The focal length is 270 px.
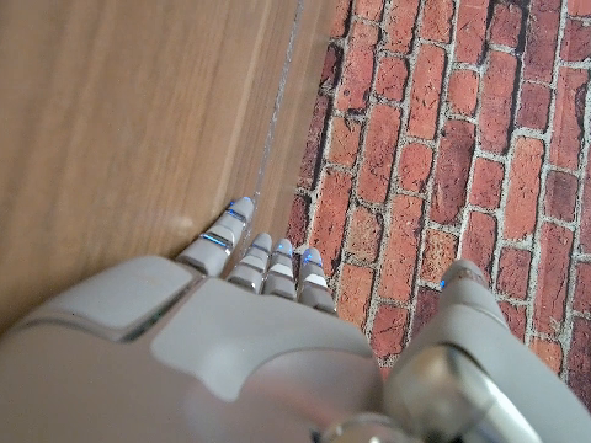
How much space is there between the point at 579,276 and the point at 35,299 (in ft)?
2.270

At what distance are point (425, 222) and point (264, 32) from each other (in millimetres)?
414

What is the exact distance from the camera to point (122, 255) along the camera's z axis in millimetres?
98

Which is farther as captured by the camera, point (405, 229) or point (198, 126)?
point (405, 229)

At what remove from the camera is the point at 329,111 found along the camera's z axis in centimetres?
53.2

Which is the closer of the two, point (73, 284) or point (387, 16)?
point (73, 284)

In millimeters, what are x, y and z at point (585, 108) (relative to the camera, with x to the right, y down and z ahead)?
(547, -196, 494)

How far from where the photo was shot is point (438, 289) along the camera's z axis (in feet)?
1.537

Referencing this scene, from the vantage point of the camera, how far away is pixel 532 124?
497 millimetres

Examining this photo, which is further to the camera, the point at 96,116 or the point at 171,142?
the point at 171,142

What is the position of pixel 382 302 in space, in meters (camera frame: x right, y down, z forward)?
(0.156, 0.133, 0.477)

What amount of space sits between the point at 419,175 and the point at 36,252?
0.528 metres

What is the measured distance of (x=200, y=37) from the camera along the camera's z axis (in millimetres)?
118

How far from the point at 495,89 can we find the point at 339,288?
0.459 meters

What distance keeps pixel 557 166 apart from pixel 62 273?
69.1 centimetres

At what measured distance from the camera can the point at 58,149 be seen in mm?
69

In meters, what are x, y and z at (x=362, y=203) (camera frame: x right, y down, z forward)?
(0.126, -0.030, 0.503)

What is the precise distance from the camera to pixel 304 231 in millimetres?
503

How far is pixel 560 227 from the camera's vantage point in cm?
47.0

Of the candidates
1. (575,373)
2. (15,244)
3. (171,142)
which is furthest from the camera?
(575,373)

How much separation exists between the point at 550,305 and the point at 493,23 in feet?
1.654

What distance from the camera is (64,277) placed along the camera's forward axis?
0.078m

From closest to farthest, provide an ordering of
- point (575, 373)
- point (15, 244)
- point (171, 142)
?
point (15, 244)
point (171, 142)
point (575, 373)
